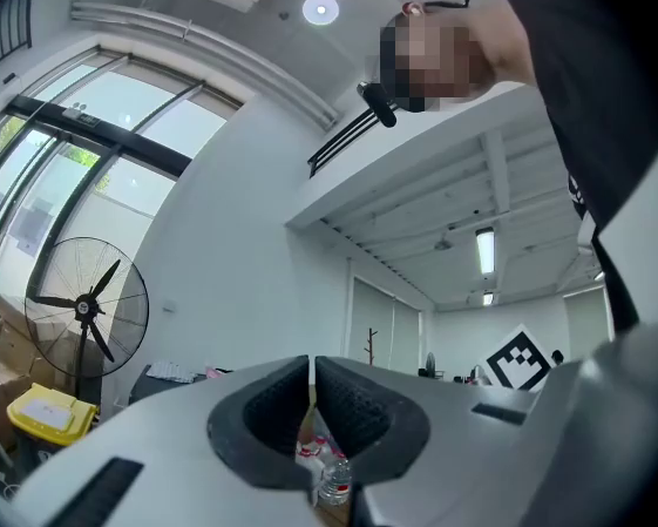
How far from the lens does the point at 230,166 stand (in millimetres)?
1859

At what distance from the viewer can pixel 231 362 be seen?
1.417m

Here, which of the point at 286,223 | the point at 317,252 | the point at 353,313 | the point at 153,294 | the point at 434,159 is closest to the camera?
the point at 153,294

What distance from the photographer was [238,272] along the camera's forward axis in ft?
5.557

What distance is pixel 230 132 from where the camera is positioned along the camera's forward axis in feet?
6.353

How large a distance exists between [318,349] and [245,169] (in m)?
2.551

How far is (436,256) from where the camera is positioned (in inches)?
124.32

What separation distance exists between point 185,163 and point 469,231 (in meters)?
4.023

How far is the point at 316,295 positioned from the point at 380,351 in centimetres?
217.2

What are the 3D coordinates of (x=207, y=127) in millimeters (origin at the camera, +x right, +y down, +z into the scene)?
(-1943, -2269, 2079)

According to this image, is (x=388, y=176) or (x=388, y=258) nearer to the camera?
(x=388, y=176)

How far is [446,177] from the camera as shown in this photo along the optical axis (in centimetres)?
167.7

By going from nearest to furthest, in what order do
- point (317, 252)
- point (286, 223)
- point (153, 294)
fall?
point (153, 294)
point (286, 223)
point (317, 252)

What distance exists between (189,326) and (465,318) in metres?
7.093

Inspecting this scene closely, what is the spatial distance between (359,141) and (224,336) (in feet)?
7.545

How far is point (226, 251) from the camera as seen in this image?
1.651 metres

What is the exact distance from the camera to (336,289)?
2.673 meters

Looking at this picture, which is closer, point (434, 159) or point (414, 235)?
point (434, 159)

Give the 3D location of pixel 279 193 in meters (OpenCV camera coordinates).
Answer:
(-0.675, -0.990, 2.310)

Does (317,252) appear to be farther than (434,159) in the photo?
Yes

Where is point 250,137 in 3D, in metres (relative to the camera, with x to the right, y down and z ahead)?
(-1.130, -1.888, 2.155)

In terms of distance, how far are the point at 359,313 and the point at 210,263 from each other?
8.323 ft

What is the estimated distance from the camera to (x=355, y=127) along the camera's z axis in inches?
90.14
